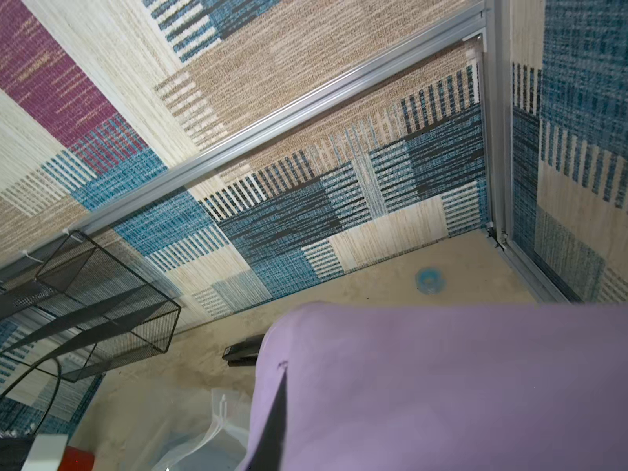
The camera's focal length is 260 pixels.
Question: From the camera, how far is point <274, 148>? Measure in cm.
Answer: 49.4 centimetres

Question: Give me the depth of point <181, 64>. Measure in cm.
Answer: 40.4 centimetres

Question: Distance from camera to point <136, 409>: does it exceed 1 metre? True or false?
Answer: False

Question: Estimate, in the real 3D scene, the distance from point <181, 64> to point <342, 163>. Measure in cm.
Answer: 30.9 centimetres

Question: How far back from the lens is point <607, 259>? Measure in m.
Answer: 0.333 metres

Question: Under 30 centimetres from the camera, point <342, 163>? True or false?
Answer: False

